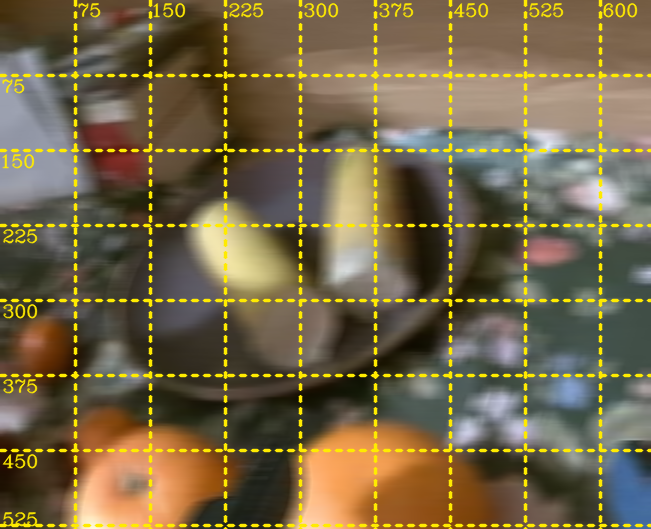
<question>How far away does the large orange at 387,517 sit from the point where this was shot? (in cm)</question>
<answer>12.3</answer>
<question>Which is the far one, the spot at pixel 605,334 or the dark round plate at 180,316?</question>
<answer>dark round plate at 180,316</answer>
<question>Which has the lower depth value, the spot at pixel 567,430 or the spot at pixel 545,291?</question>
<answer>spot at pixel 567,430</answer>
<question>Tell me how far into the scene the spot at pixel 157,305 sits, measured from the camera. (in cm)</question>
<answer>28.3</answer>
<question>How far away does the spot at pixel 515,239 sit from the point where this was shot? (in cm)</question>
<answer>26.0</answer>
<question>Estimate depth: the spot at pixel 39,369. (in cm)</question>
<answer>26.4</answer>
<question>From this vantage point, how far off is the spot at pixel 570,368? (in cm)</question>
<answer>19.3</answer>
